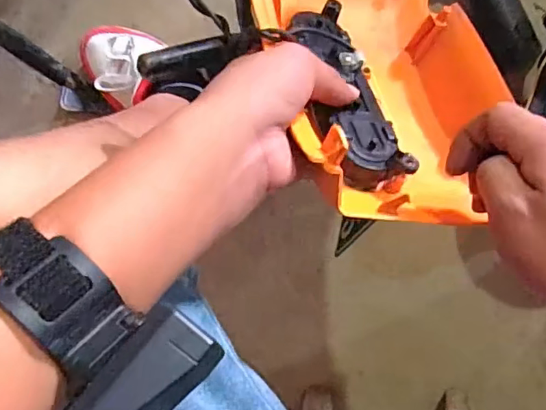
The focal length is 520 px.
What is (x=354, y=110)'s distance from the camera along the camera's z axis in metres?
0.349

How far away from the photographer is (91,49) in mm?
651

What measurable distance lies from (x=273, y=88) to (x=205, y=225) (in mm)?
81

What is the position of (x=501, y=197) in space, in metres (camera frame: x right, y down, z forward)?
(0.114, -0.004, 0.253)

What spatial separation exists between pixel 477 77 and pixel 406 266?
1.127 ft

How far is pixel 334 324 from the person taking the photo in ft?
2.250

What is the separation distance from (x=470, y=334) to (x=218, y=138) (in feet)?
1.751

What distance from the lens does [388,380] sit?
0.689 metres

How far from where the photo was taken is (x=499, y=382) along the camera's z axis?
0.652 metres

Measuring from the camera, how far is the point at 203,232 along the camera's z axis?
265 mm

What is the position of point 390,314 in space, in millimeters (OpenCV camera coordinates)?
(158, 147, 687)

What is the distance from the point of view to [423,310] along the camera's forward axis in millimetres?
679

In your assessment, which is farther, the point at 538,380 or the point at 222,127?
the point at 538,380

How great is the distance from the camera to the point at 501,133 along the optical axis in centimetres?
26.9

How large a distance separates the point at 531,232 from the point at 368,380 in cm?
50.2

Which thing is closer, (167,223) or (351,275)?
(167,223)

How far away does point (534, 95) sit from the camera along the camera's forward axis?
0.527m

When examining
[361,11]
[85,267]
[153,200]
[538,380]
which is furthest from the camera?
[538,380]

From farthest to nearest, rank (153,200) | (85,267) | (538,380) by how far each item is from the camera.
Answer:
1. (538,380)
2. (153,200)
3. (85,267)

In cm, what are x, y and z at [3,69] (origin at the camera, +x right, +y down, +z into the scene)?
(-33.6, -16.8, 69.9)

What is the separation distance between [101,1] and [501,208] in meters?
0.617

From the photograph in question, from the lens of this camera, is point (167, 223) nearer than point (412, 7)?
Yes
